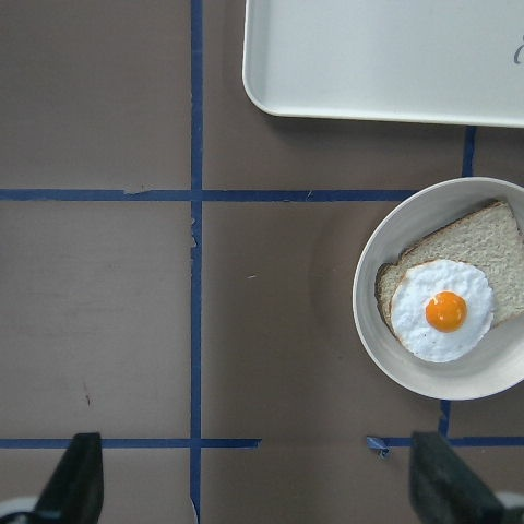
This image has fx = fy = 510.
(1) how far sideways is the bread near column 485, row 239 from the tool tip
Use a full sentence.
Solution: The horizontal offset in the image from the tool tip to the bread near column 485, row 239 is 0.223 metres right.
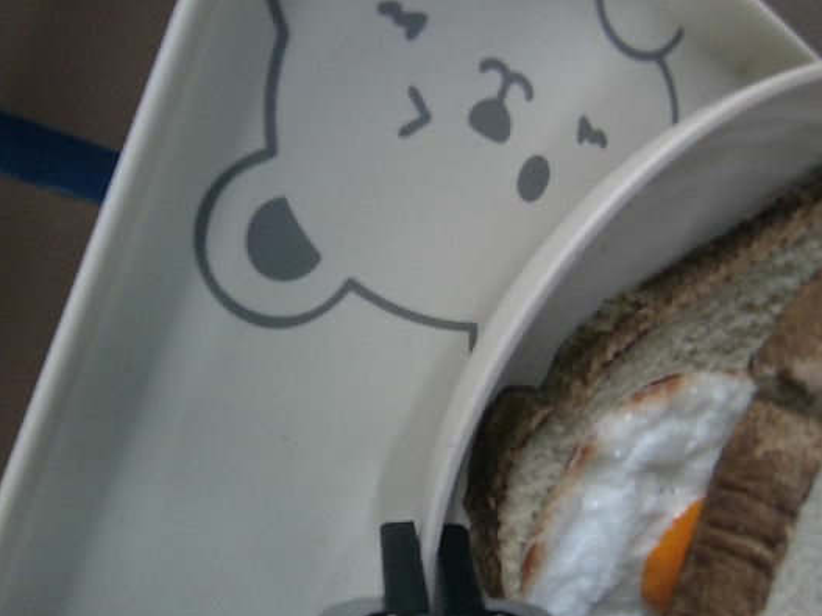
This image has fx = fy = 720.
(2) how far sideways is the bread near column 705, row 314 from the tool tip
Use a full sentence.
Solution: The horizontal offset in the image from the tool tip to the bread near column 705, row 314 is 0.070 metres right.
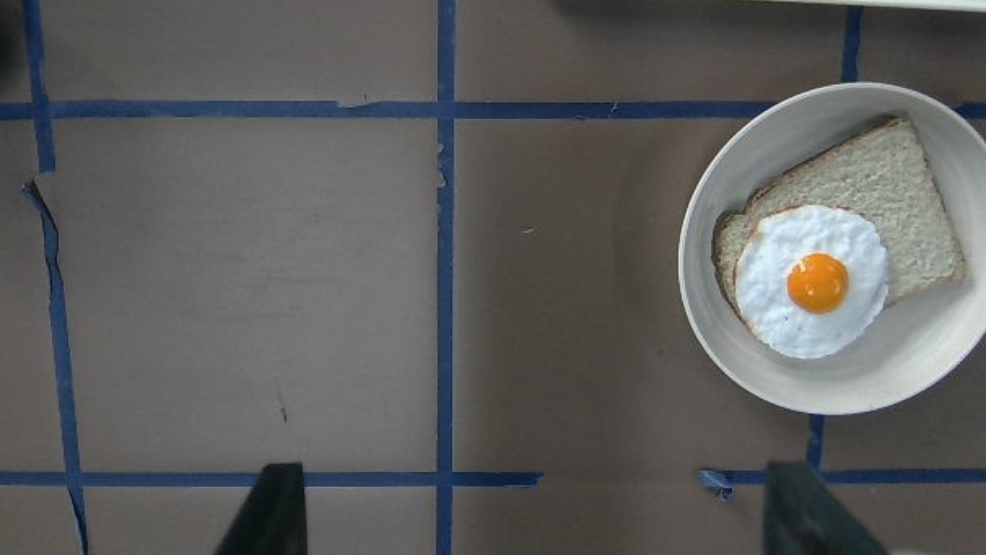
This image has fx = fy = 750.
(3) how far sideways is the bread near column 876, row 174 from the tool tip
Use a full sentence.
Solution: The horizontal offset in the image from the tool tip to the bread near column 876, row 174 is 0.223 metres right.
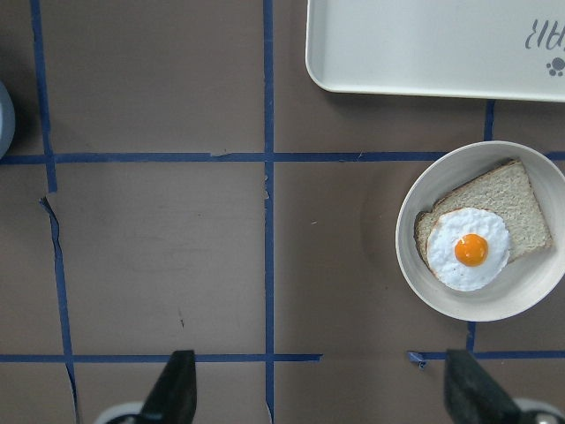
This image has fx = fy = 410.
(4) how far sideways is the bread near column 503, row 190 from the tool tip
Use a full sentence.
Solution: The horizontal offset in the image from the tool tip to the bread near column 503, row 190 is 0.221 metres right.
